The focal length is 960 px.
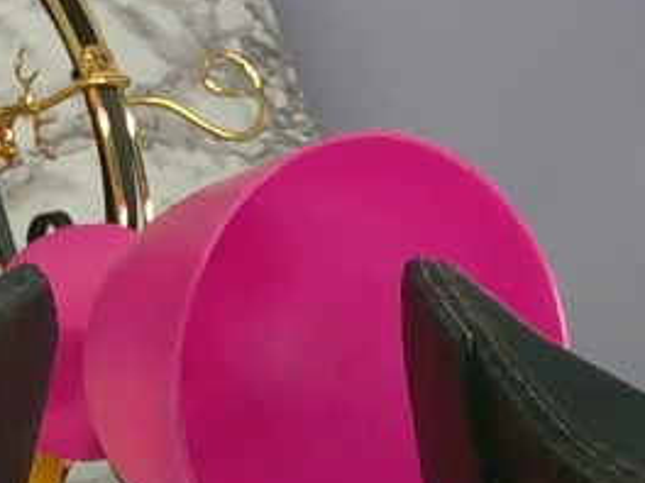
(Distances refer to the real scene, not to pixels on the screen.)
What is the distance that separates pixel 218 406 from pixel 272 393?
0.043 feet

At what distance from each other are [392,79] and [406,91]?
0.021 meters

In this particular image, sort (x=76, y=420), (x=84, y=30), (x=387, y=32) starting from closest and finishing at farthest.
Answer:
(x=76, y=420) → (x=84, y=30) → (x=387, y=32)

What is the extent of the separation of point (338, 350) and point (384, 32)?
0.790 metres

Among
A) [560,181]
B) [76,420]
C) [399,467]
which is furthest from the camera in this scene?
[560,181]

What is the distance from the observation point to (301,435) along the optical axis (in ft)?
0.729

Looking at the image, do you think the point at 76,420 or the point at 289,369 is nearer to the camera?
the point at 289,369

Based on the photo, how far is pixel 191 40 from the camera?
883mm

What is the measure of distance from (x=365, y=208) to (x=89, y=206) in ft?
1.815

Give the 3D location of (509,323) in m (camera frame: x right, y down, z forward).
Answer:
(0.022, 0.009, 0.114)

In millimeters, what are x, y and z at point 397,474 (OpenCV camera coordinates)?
(15, 49, 207)

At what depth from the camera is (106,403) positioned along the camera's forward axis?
0.196m

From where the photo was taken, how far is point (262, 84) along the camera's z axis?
913 mm

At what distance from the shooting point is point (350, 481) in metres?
0.208

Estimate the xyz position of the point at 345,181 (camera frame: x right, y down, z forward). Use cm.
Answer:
(0.5, -1.3, 20.2)

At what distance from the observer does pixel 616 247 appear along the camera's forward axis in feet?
2.929

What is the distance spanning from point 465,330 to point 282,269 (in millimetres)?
119

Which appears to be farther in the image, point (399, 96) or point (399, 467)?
point (399, 96)

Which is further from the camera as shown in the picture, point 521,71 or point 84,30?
point 521,71

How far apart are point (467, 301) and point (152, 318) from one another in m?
0.074

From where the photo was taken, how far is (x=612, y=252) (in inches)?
35.23

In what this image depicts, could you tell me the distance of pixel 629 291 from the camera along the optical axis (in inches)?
35.16

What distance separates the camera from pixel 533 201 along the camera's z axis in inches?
36.53
